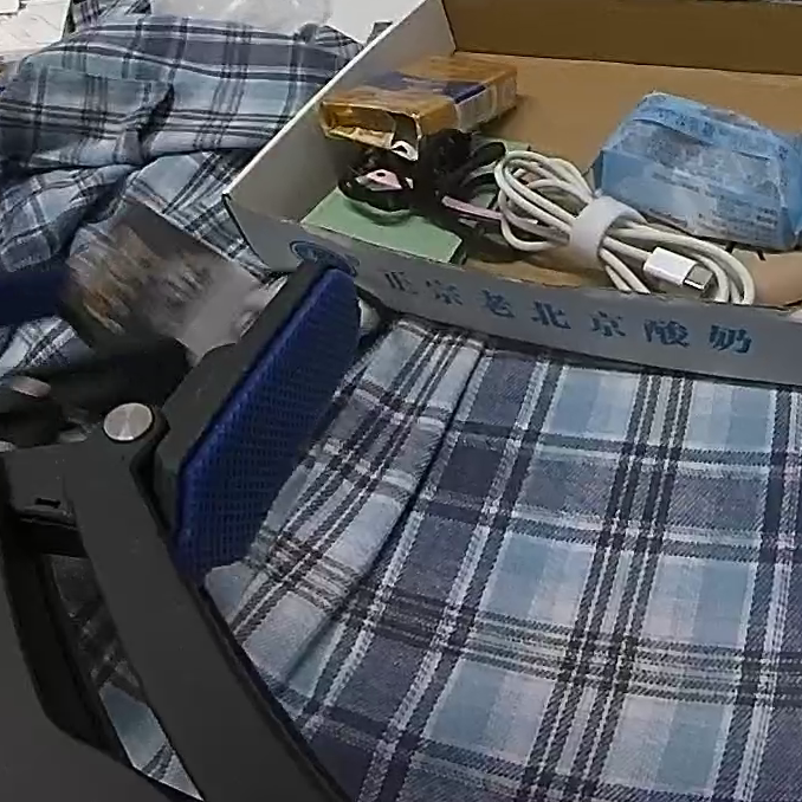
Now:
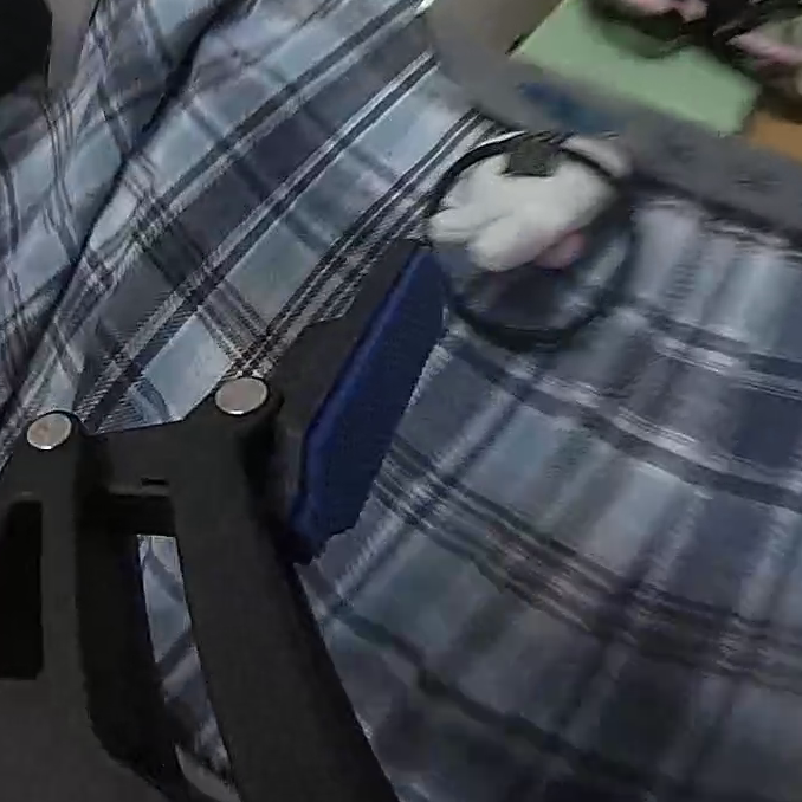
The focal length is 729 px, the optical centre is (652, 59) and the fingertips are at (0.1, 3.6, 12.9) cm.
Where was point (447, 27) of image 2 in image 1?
[243, 213]
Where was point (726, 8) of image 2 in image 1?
[448, 183]
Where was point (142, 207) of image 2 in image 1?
[34, 343]
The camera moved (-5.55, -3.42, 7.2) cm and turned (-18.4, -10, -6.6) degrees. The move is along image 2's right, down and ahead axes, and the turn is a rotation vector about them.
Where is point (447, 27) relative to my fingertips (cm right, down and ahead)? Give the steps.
Same point in image 1: (243, 213)
Lens distortion: too large to triangulate
Estimated depth ≈ 19.7 cm
Right of the camera ≈ -5.7 cm
Down from the camera ≈ -0.9 cm
From the fingertips = (right, down, depth) - fingertips = (-5.7, -0.9, 19.7) - (0.1, 3.6, 12.9) = (-5.8, -4.5, 6.8) cm
Between the fingers? no
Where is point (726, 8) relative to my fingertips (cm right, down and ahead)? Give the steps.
Same point in image 1: (448, 183)
Lens distortion: too large to triangulate
Estimated depth ≈ 21.2 cm
Right of the camera = (x - centre x) * depth / focal length = (726 - 652) * 21.2 / 729 = 2.2 cm
Down from the camera = (y - centre y) * depth / focal length = (8 - 59) * 21.2 / 729 = -1.5 cm
From the fingertips = (right, down, depth) - fingertips = (2.2, -1.5, 21.2) - (0.1, 3.6, 12.9) = (2.1, -5.1, 8.3) cm
Between the fingers? no
